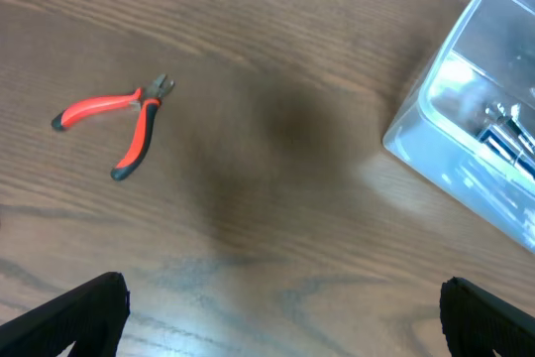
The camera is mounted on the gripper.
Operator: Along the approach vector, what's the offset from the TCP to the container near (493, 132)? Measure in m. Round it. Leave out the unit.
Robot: 0.27
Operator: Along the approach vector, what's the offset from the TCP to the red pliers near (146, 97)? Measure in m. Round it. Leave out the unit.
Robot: 0.24
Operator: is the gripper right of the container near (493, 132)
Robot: No.
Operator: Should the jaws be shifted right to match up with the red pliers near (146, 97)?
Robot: No.
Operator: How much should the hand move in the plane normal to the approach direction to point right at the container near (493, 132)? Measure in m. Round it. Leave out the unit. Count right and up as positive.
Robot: 0.23, -0.04
